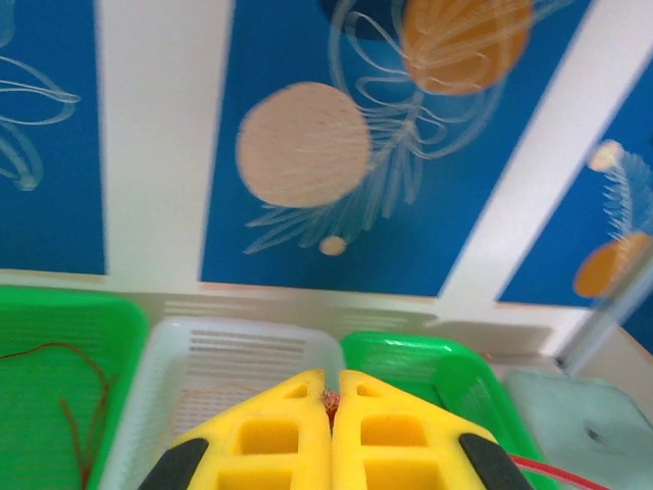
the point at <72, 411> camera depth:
20 inches.
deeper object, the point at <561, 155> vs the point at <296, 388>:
The point at <561, 155>.
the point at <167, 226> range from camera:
21 inches.
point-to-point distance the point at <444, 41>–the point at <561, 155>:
11 inches.
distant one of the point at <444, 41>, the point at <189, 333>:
The point at <189, 333>.
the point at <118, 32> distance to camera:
16 inches.
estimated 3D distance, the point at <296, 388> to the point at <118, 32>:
18 inches.
